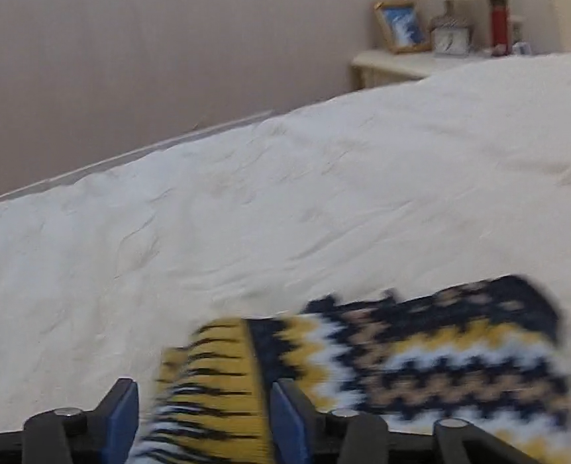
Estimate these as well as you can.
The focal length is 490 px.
How far does the camera sit from pixel (299, 138)?
a. 0.53 m
b. 2.24 m
c. 0.26 m
d. 1.09 m

a. 0.53 m

How far away does pixel (471, 10) sit from the point where this was shot?
a. 0.44 m
b. 0.75 m
c. 0.26 m
d. 1.29 m

d. 1.29 m

Is the gap between the camera and pixel (334, 9) smaller than 3 m?
a. No
b. Yes

b. Yes

